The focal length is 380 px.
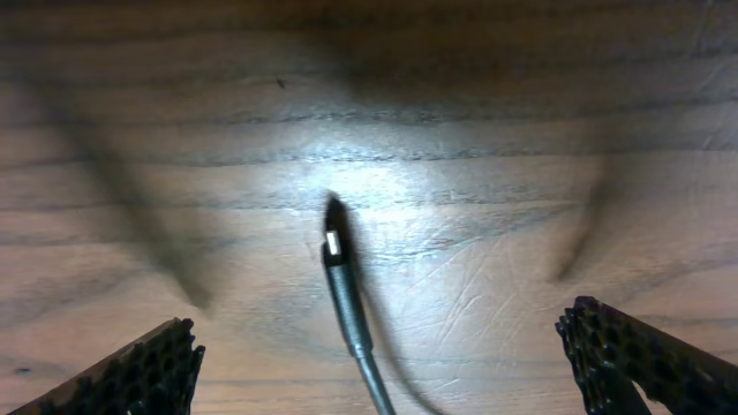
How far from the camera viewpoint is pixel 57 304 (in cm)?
10.1

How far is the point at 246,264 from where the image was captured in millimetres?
93

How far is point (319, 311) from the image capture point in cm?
10.8

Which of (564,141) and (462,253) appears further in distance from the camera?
(462,253)

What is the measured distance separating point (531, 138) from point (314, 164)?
43mm

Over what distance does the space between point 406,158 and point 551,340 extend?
0.091m

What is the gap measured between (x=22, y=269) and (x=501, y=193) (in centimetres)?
11.6

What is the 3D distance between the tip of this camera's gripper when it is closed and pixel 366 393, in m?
0.062

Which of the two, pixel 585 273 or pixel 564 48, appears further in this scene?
pixel 585 273

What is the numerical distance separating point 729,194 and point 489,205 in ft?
0.180

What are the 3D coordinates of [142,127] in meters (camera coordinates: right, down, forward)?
(-0.041, -0.014, 0.068)

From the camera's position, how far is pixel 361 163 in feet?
0.246

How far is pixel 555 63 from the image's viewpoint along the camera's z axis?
0.208 ft

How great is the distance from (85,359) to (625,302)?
0.170 metres

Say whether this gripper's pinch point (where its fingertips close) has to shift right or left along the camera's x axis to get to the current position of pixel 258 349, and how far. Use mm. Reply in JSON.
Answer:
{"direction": "left", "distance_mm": 34}

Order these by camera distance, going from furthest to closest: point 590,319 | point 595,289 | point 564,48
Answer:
1. point 595,289
2. point 590,319
3. point 564,48

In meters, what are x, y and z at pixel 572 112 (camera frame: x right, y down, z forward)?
(0.039, -0.017, 0.069)

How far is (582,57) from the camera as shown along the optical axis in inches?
2.47

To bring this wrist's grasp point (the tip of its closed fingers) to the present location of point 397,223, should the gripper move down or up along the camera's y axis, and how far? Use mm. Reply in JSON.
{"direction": "up", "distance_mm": 31}

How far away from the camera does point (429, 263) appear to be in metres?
0.096

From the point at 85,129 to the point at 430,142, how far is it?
64 millimetres

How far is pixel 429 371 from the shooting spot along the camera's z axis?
13.4 centimetres

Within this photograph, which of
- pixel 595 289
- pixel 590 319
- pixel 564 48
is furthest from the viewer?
pixel 595 289

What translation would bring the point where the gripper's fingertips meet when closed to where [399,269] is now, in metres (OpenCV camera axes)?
(0.009, -0.018, 0.002)

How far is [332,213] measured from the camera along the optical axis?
8.4 cm

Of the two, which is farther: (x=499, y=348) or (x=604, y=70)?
(x=499, y=348)

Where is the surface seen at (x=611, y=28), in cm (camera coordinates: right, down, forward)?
(4.0, -2.9, 6.0)
